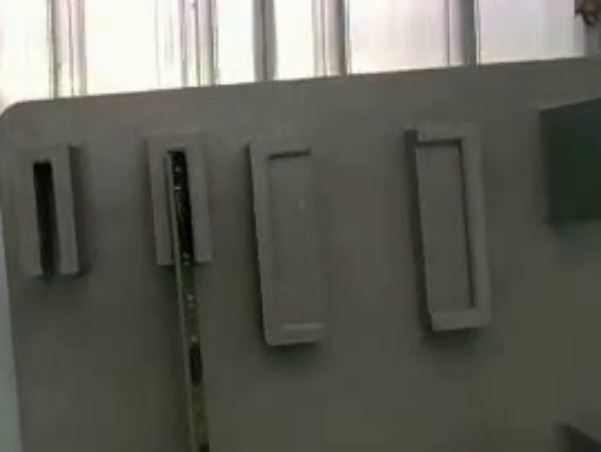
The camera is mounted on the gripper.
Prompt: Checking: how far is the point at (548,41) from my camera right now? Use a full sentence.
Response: The distance from the camera to the point at (548,41) is 277 millimetres.

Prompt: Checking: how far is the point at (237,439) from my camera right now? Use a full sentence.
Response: The distance from the camera to the point at (237,439) is 260 millimetres.

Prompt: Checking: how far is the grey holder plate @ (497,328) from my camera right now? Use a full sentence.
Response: The distance from the camera to the grey holder plate @ (497,328) is 270 millimetres.

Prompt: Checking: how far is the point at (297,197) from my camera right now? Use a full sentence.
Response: The distance from the camera to the point at (297,197) is 251 millimetres.

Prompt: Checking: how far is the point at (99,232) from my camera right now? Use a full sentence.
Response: The distance from the camera to the point at (99,232) is 252 millimetres.

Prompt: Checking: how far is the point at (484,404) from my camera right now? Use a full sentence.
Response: The distance from the camera to the point at (484,404) is 270 millimetres.

